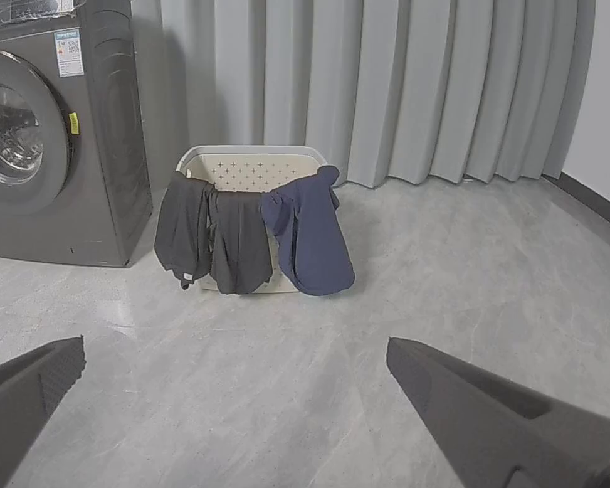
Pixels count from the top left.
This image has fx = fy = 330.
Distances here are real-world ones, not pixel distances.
> What's the straight distance from point (234,12) over to point (380,251)?
1014 mm
> Distance of point (380,251) from the lens?
1152 mm
> What's the camera's distance to point (72,328)?
717 mm
> Camera distance of point (234,12)?
996 mm
> From the camera, how far is point (292,19)?
1028 mm
> Point (244,150) — depth?
920 mm
